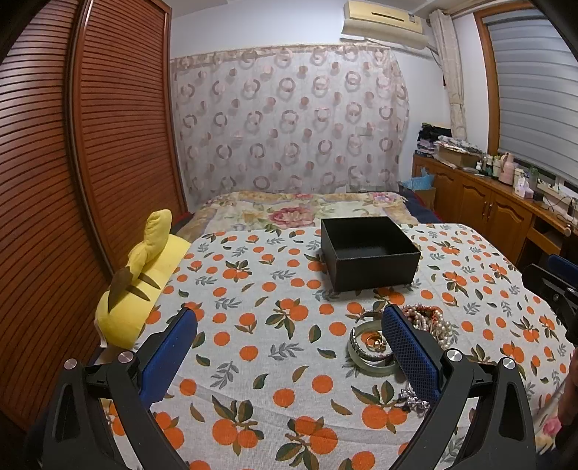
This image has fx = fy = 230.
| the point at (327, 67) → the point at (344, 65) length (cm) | 16.8 |
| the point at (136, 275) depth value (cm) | 44.8 |
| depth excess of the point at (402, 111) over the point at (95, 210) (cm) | 128.6 |
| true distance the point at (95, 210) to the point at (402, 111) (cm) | 248.4 |
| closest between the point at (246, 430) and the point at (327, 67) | point at (246, 430) |
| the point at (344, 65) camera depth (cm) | 169.0 |
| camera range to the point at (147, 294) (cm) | 45.8 |
